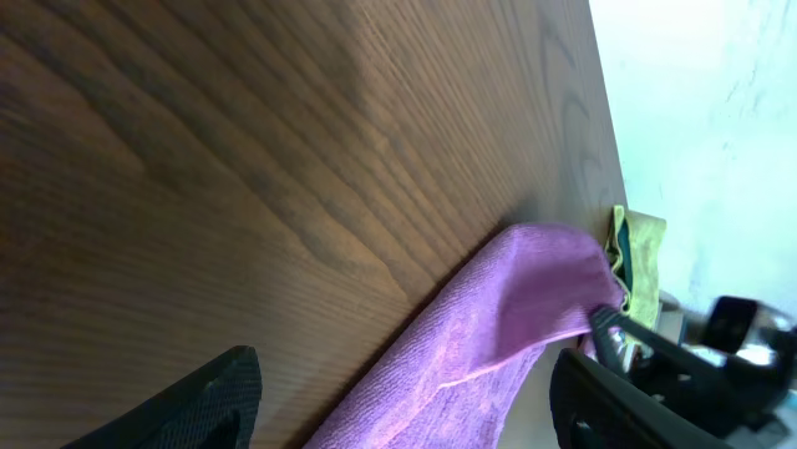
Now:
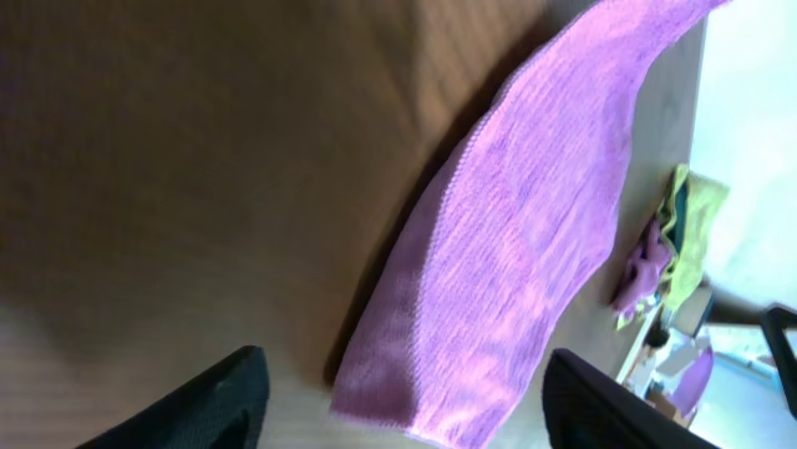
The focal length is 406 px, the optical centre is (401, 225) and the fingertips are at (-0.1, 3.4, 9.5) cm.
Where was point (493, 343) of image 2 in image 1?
[440, 443]
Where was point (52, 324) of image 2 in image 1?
out of view
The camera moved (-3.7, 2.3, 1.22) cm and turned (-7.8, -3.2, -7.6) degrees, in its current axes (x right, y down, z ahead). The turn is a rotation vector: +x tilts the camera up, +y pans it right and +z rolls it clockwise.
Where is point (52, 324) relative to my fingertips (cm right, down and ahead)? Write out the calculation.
In image 1: out of view, so can't triangulate
Depth by eye ≈ 9.7 cm
Right of the camera ≈ -8.5 cm
Down from the camera ≈ 2.4 cm
From the fingertips = (right, down, depth) − fingertips = (-8.5, 2.4, 9.7) − (-0.1, 3.4, 9.5) = (-8.4, -1.0, 0.2) cm
Between the fingers? no
